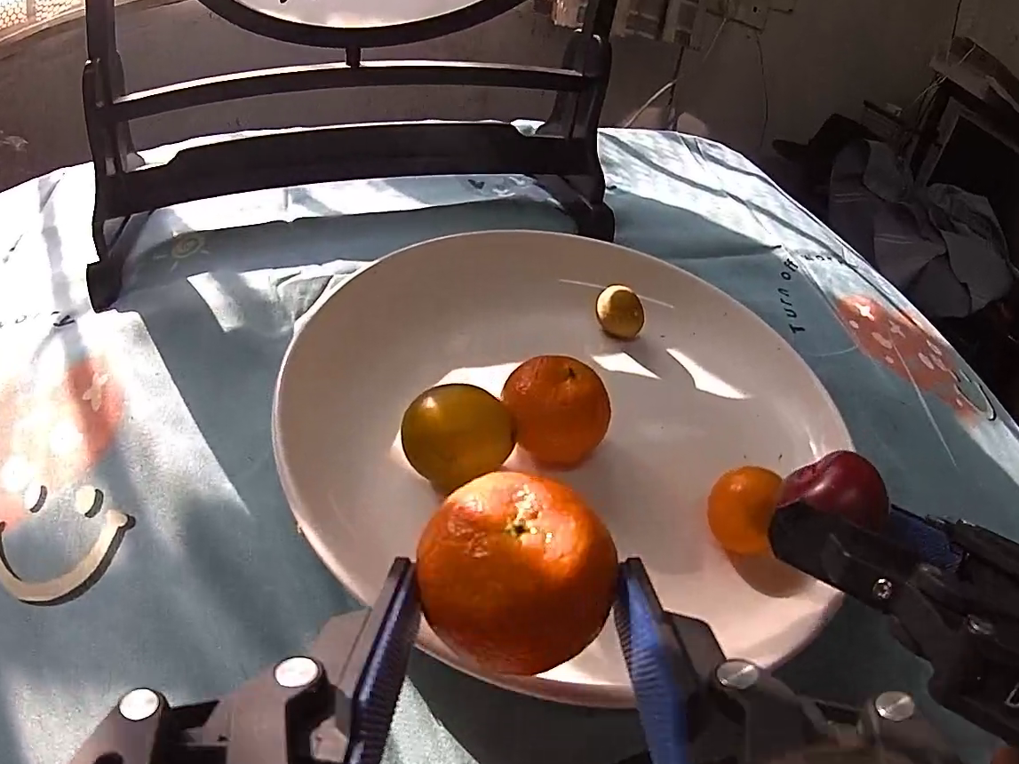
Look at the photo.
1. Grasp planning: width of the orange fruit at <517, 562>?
Roughly 43 millimeters.
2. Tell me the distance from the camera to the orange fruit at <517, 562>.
Roughly 103 millimeters.
